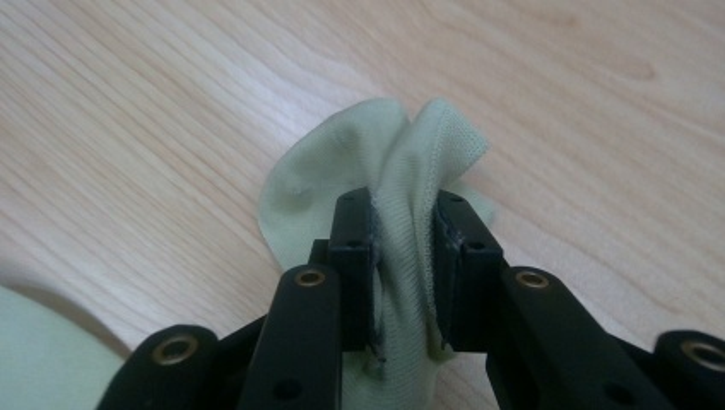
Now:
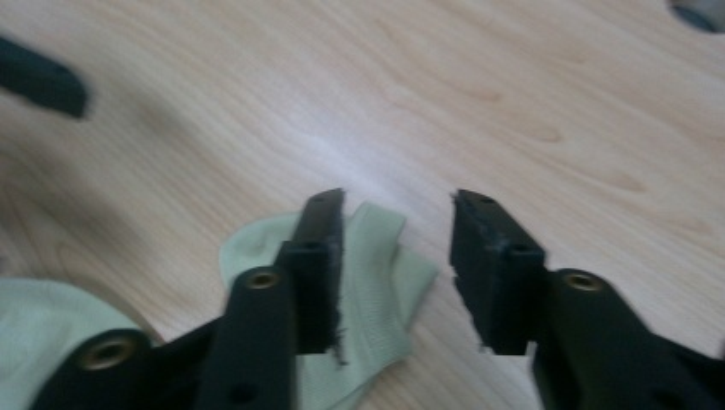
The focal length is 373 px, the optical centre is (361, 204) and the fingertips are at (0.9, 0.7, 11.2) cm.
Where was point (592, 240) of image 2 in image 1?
[707, 203]
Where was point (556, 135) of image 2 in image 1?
[649, 71]
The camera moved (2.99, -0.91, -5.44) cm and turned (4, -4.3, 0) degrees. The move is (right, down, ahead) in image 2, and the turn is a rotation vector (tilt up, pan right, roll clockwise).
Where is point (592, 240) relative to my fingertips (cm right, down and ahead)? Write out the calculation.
In image 1: (707, 203)
Lens distortion: small
Without the rotation = (707, 203) rotated by (-4, 4.3, 0) degrees = (764, 230)
Parallax in x = 764 - 592 = 172 px
Pixels from centre = 764 - 361 = 403 px
Depth = (focal length * move right - pixels from centre * move ahead) / parallax = (373 * 2.99 - 403 * (-5.44)) / 172 = (1115.27 - (-2192.32)) / 172 = 3307.59 / 172 = 19.2 cm
Right of the camera = (x - centre x) * depth / focal length = (592 - 361) * 19.2 / 373 = 11.9 cm
Down from the camera = (y - centre y) * depth / focal length = (240 - 204) * 19.2 / 373 = 1.9 cm
From the fingertips = (right, down, depth) - fingertips = (11.9, 1.9, 19.2) - (0.9, 0.7, 11.2) = (11.0, 1.2, 8.0) cm
Between the fingers? no
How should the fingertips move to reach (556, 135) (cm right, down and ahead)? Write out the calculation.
In image 1: (649, 71)
Lens distortion: small
Without the rotation = (649, 71) rotated by (-4, 4.3, 0) degrees = (689, 92)
Parallax in x = 689 - 556 = 133 px
Pixels from centre = 689 - 361 = 328 px
Depth = (focal length * move right - pixels from centre * move ahead) / parallax = (373 * 2.99 - 328 * (-5.44)) / 133 = (1115.27 - (-1784.32)) / 133 = 2899.59 / 133 = 21.8 cm
Right of the camera = (x - centre x) * depth / focal length = (556 - 361) * 21.8 / 373 = 11.4 cm
Down from the camera = (y - centre y) * depth / focal length = (135 - 204) * 21.8 / 373 = -4.0 cm
From the fingertips = (right, down, depth) - fingertips = (11.4, -4.0, 21.8) - (0.9, 0.7, 11.2) = (10.5, -4.7, 10.6) cm
Between the fingers? no
